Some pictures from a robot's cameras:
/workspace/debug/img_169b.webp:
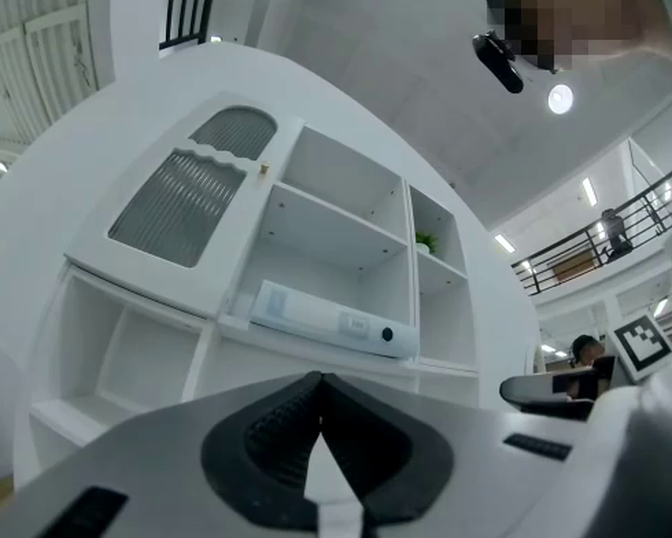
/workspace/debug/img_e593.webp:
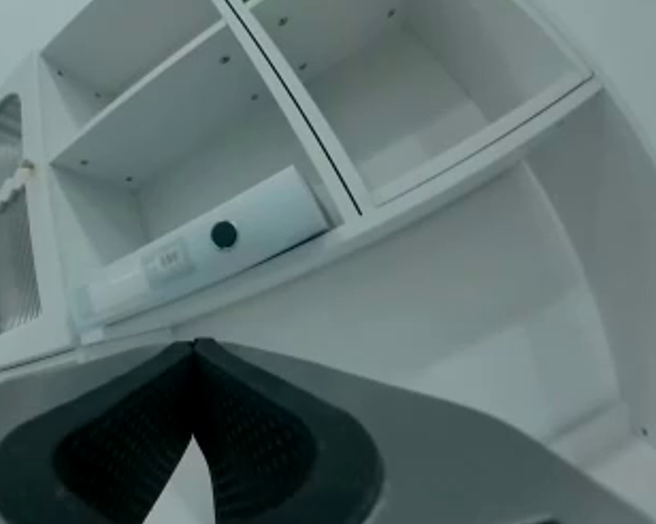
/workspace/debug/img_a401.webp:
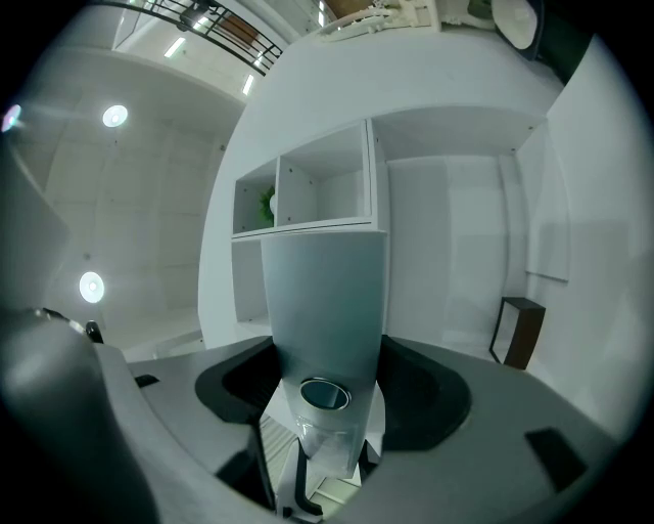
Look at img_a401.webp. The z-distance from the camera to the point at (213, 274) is 134.8 centimetres.
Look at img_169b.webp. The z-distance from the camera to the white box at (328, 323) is 31.8 centimetres.
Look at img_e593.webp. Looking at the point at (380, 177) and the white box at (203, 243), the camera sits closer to the white box at (203, 243).
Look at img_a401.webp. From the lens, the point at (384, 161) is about 46.2 centimetres away.
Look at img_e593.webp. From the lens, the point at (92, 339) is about 36.0 centimetres away.
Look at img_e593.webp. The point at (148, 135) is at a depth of 46.6 centimetres.
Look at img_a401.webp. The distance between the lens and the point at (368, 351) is 11.4 centimetres.
